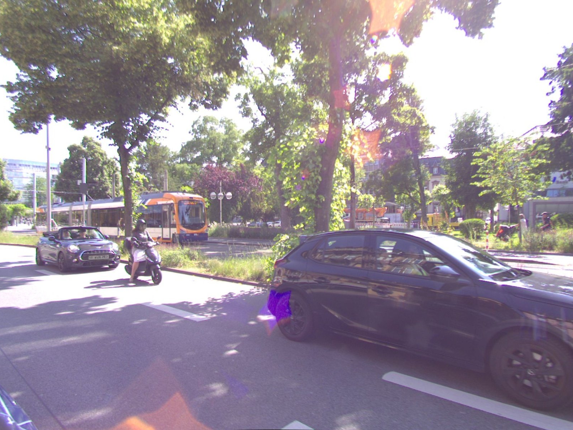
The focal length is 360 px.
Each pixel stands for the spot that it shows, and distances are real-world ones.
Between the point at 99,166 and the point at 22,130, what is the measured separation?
162 ft

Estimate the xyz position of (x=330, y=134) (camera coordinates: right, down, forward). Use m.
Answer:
(1.05, -1.85, 8.45)

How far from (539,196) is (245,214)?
4514 centimetres

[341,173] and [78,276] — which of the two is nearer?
[341,173]

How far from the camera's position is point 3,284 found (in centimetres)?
860

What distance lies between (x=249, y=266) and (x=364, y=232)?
624 centimetres

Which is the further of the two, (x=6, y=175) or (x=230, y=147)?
(x=230, y=147)

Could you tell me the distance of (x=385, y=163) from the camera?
43.1m

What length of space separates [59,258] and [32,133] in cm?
543

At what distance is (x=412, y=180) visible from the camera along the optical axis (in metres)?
42.0

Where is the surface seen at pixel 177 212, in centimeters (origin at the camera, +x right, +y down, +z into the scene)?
(-656, -14, 2136)

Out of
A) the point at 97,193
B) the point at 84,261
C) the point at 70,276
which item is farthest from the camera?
the point at 97,193

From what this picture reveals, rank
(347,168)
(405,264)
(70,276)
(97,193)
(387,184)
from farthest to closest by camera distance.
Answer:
(97,193)
(387,184)
(70,276)
(347,168)
(405,264)

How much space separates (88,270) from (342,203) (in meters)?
8.31

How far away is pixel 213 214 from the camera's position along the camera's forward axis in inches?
1532

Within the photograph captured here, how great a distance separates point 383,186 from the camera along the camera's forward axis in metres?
42.5

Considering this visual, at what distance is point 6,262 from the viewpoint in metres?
13.3

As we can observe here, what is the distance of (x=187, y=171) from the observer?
5633 cm

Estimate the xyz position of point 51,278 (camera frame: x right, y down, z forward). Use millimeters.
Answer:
(-6354, 1661, 9528)

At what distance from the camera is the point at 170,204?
21.5 meters

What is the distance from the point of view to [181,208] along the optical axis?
2327 cm

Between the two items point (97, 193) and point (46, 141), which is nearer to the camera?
point (46, 141)

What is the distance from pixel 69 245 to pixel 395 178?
3828 centimetres
